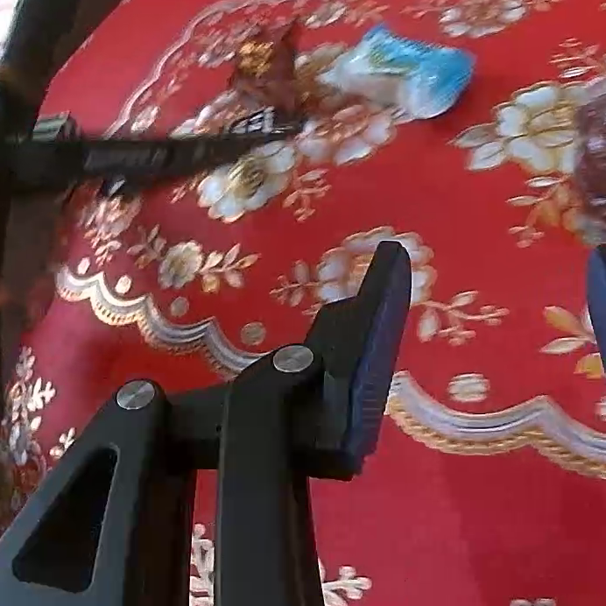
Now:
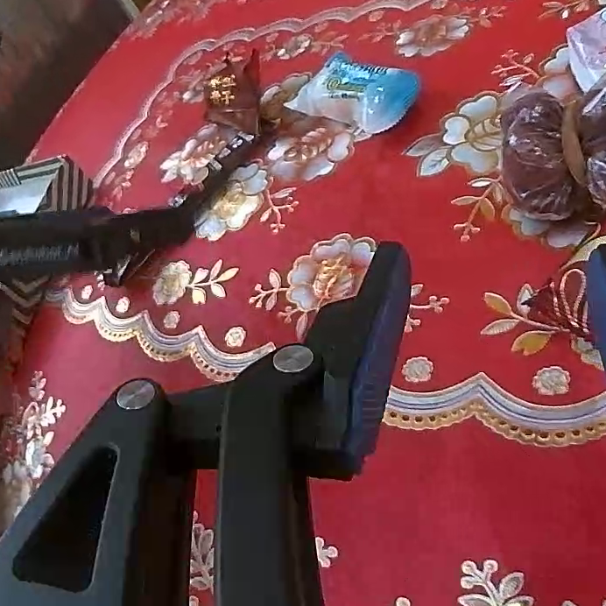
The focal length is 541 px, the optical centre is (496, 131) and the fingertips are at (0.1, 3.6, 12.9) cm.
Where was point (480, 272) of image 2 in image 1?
[540, 283]
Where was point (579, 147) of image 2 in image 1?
out of view
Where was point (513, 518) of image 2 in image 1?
[573, 555]
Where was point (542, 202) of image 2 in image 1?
out of view
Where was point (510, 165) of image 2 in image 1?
[586, 169]
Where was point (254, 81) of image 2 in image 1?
[292, 51]
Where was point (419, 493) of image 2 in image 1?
[467, 524]
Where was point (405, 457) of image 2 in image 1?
[451, 485]
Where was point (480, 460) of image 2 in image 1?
[538, 491]
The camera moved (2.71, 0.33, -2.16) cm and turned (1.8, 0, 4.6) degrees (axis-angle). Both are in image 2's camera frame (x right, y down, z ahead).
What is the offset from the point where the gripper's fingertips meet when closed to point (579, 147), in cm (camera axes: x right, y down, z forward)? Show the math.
In image 1: out of view, so can't triangulate
Depth ≈ 19.4 cm
Right of the camera = (x - centre x) × depth / focal length = (579 - 496) × 19.4 / 541 = 3.0 cm
Down from the camera = (y - centre y) × depth / focal length = (147 - 131) × 19.4 / 541 = 0.6 cm
From the fingertips = (right, down, depth) - fingertips = (3.0, 0.6, 19.4) - (0.1, 3.6, 12.9) = (2.9, -3.0, 6.5) cm
If I closed now, would that point be between the fingertips? no
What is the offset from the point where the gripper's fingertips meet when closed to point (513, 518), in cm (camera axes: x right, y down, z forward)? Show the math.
In image 1: (573, 555)
Lens distortion: too large to triangulate
Depth ≈ 13.8 cm
Right of the camera ≈ 0.5 cm
Down from the camera ≈ 12.2 cm
From the fingertips = (right, down, depth) - fingertips = (0.5, 12.2, 13.8) - (0.1, 3.6, 12.9) = (0.4, 8.6, 0.9) cm
If I closed now, would that point be between the fingertips? no
